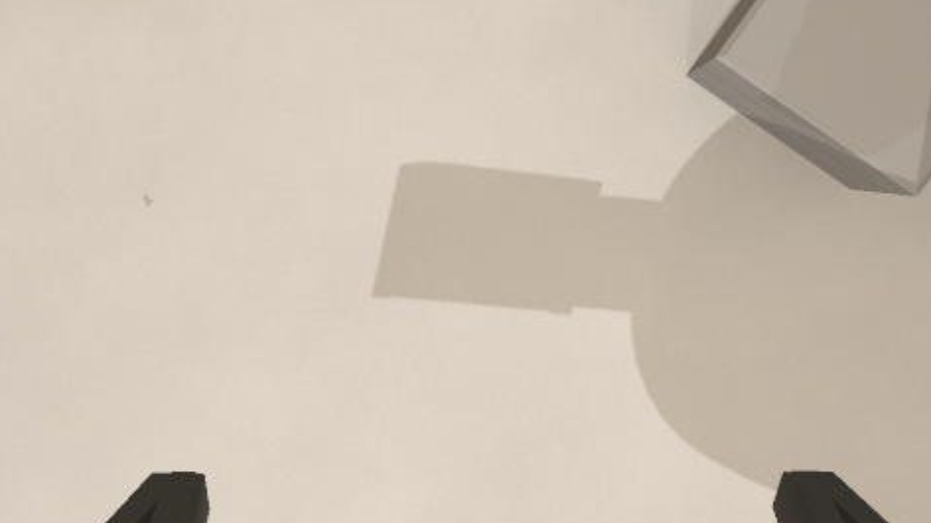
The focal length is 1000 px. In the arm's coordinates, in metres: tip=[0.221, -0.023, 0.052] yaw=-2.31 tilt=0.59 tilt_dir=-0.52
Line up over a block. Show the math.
Block: at (874, 34)
Spot straight below the gripper: (516, 368)
Offset right in the image ≈ 0.051 m
Offset up in the image ≈ 0.056 m
Image right, in the arm's axes = (cos(yaw), sin(yaw)) = (cos(-2.31), sin(-2.31)) = (-0.674, -0.739)
Image up, in the arm's axes = (-sin(yaw), cos(yaw)) = (0.739, -0.674)
Move = offset right × image right + offset up × image up = 0.051 × (-0.674, -0.739) + 0.056 × (0.739, -0.674) = (0.007, -0.075) m
Goal = tip + move = (0.221, -0.023) + (0.007, -0.075) = (0.228, -0.098) m
Distance to move = √(0.007² + (-0.075)²) = 0.075 m
Lined up to begin with (within 0.02 m)? 0.075 ≥ 0.02, so no
